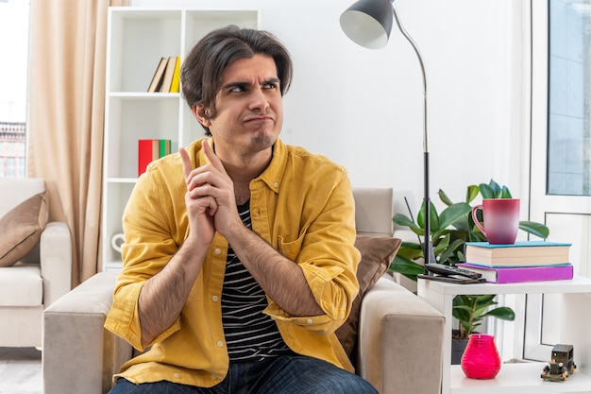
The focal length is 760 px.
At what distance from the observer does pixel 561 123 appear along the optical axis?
11.0 ft

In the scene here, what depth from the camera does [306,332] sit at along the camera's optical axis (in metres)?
1.66

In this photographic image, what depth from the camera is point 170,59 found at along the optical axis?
12.7 ft

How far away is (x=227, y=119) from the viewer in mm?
1673

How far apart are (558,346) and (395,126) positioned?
192 cm

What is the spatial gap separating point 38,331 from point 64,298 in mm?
1704

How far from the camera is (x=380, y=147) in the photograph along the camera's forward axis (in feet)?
12.9

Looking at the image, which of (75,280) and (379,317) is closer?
(379,317)

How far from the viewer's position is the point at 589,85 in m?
3.15

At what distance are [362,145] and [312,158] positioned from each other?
7.15 ft

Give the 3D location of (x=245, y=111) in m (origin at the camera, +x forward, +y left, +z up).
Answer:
(1.65, 0.11, 0.19)

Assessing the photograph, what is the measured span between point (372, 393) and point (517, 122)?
2359mm

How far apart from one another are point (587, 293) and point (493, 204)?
40 cm

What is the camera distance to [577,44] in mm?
3246

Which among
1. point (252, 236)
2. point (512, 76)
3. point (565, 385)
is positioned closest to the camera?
point (252, 236)

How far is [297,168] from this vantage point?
176cm

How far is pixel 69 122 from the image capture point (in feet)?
13.4

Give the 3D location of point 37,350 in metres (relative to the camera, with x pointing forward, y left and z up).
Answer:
(3.61, 1.22, -0.72)

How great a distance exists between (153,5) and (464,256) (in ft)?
6.98

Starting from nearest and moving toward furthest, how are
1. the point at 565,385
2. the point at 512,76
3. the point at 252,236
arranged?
the point at 252,236 → the point at 565,385 → the point at 512,76

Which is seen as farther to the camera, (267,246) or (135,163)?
(135,163)

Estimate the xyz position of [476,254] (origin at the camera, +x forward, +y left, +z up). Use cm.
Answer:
(203, -48, -15)

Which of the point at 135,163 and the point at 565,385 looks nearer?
the point at 565,385
